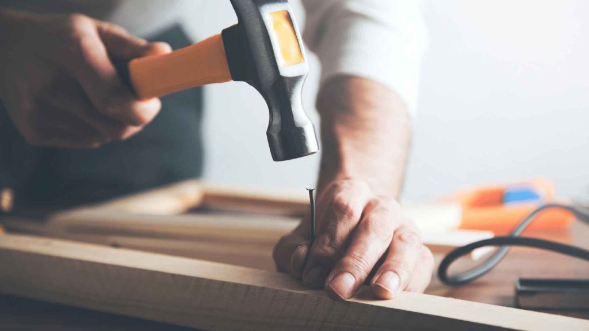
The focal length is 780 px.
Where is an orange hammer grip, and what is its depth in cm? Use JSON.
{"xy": [180, 68], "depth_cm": 68.3}
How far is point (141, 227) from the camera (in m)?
0.852
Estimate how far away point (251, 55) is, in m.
0.619
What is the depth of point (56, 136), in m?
0.835
